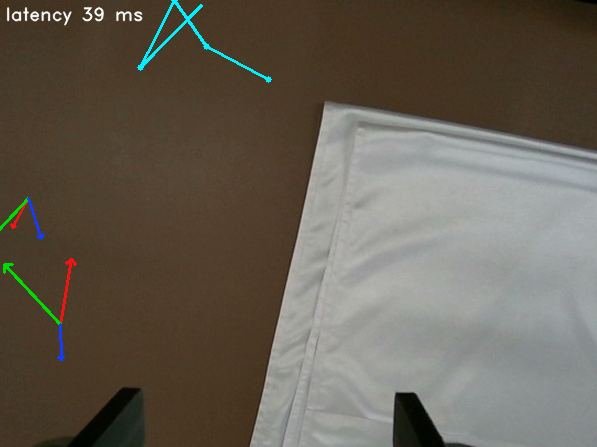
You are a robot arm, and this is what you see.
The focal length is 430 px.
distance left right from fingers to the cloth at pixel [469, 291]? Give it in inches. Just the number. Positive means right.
8.5

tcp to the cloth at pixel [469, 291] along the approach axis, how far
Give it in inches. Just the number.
13.4

